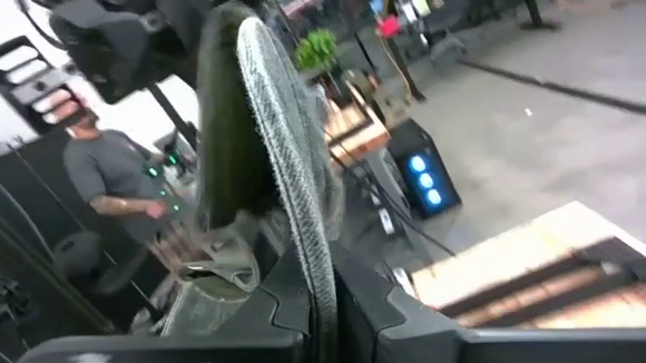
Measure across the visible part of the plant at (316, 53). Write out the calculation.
Actual span ≈ 19.1 cm
Opposite edges: (316, 30), (316, 67)
Span in pixels = 67 − 30 = 37 px
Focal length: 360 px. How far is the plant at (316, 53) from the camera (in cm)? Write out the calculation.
Distance from the camera = focal length × actual span / span in pixels = 360 × 19.1 / 37 = 185.8 cm
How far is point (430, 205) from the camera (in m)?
2.190
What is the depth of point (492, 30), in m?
4.665
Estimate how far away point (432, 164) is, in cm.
210.3
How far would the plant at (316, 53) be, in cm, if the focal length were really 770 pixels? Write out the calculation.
Distance from the camera = focal length × actual span / span in pixels = 770 × 19.1 / 37 = 397.5 cm
